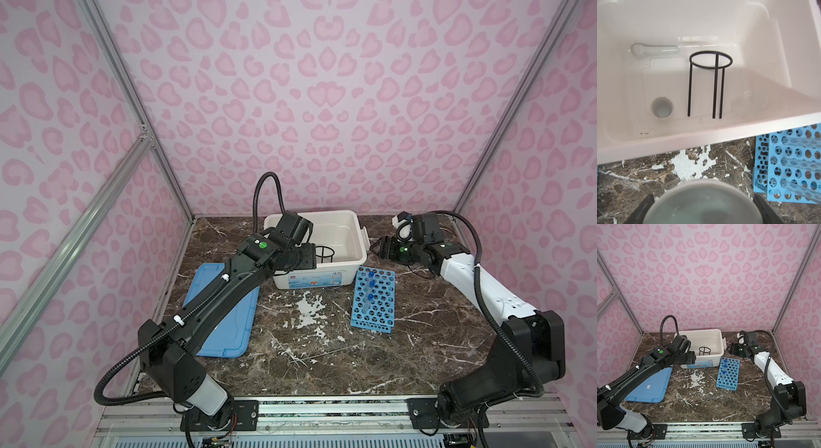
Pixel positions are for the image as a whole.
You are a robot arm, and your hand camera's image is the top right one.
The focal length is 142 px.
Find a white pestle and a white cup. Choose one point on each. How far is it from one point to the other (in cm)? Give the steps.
White pestle: pixel (656, 50), depth ≈ 31.7 cm
White cup: pixel (661, 107), depth ≈ 27.2 cm
Difference across the image ≈ 12.6 cm
Depth difference = 31.7 − 27.2 = 4.5 cm
Total distance = √(difference across the image² + depth difference²) = √(12.6² + 4.5²) = 13.4 cm
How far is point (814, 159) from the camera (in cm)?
30.0
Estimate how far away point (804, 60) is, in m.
0.207
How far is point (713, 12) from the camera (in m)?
0.274
